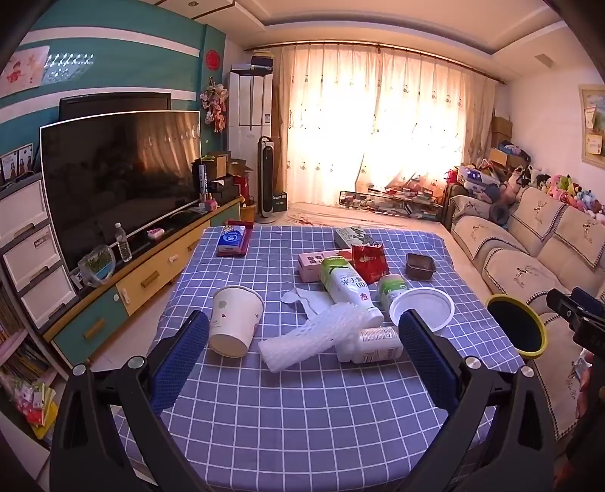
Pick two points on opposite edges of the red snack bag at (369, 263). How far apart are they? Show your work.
True size ≈ 7.8 cm
Edge pixels: (365, 245), (374, 282)
Size in the image = √((374 - 365)² + (282 - 245)²) = 38 px
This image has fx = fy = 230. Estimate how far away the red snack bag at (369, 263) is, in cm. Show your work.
Depth = focal length · true size / size in the image = 230 · 7.8 / 38 = 47.2 cm
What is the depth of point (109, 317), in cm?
92.5
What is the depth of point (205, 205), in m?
1.92
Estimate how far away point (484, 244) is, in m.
1.41
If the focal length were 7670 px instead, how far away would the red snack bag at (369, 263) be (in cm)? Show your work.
Depth = focal length · true size / size in the image = 7670 · 7.8 / 38 = 1574.4 cm
